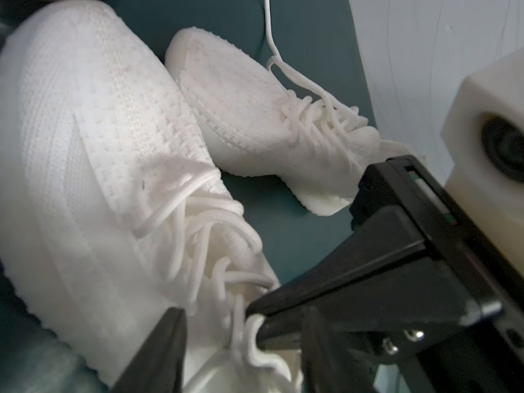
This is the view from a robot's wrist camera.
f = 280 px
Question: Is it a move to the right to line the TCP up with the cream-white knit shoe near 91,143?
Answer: no

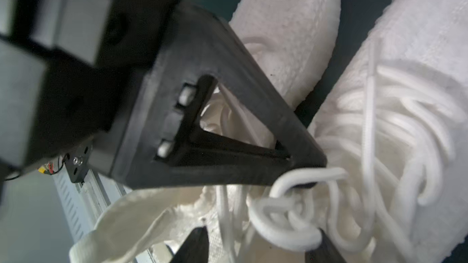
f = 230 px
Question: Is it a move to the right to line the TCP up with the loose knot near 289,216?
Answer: yes

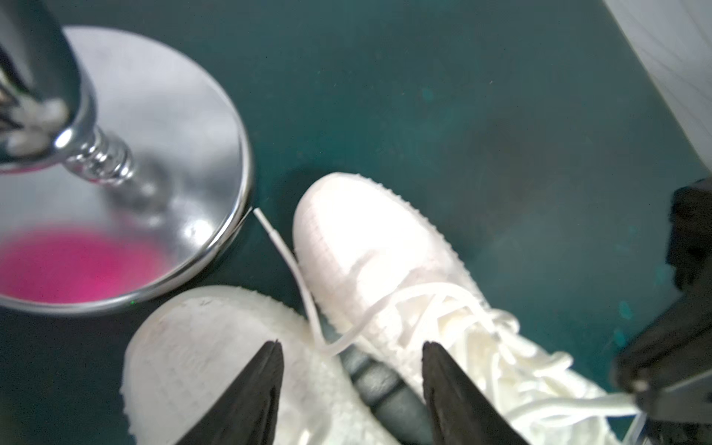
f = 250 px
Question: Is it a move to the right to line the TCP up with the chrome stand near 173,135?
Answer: no

